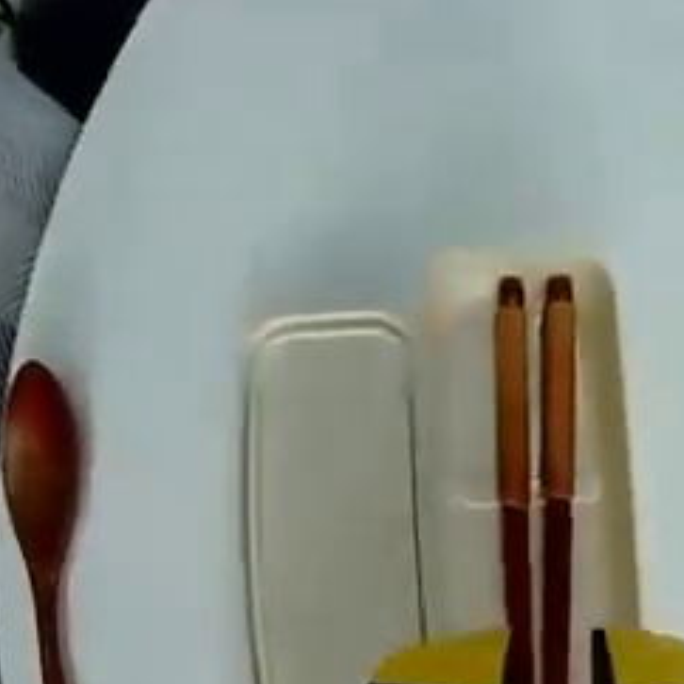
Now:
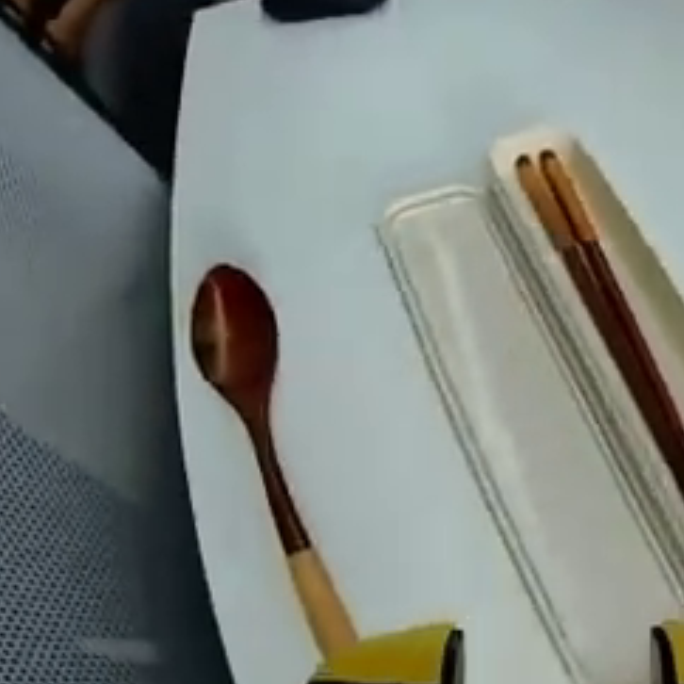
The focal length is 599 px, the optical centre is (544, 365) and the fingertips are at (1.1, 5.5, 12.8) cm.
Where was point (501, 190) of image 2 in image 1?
[437, 343]
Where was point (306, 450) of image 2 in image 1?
[97, 647]
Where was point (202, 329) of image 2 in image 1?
[9, 436]
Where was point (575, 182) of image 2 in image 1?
[580, 363]
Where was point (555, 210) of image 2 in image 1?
[529, 412]
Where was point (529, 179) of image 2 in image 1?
[510, 331]
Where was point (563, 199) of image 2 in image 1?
[551, 394]
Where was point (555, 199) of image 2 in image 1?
[539, 389]
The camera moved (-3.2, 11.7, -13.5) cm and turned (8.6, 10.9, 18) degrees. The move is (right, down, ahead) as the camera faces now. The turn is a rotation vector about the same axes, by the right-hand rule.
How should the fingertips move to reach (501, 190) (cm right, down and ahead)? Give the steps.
Match in image 1: (437, 343)
Lens distortion: small
With the camera's turn undone = (437, 343) rotated by (-8.6, -10.9, -18) degrees = (327, 488)
Disparity in y = 488 - 190 = 298 px
Pixels from centre = 488 - 365 = 123 px
Depth = (focal length * move down - pixels from centre * move ahead) / disparity = (599 * 11.7 - 123 * (-13.5)) / 298 = (7008.3 - (-1660.5)) / 298 = 8668.8 / 298 = 29.1 cm
Right of the camera ~ -2.1 cm
Down from the camera ~ -8.8 cm
Offset = (right, down, depth) - fingertips = (-2.1, -8.8, 29.1) - (1.1, 5.5, 12.8) = (-3.2, -14.3, 16.3) cm
Between the fingers? no
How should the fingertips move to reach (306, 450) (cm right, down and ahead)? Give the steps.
Match in image 1: (97, 647)
Lens distortion: too large to triangulate
Depth by eye ~ 22.5 cm
Right of the camera ~ -9.5 cm
Down from the camera ~ 3.4 cm
Offset = (right, down, depth) - fingertips = (-9.5, 3.4, 22.5) - (1.1, 5.5, 12.8) = (-10.6, -2.1, 9.7) cm
Between the fingers? no
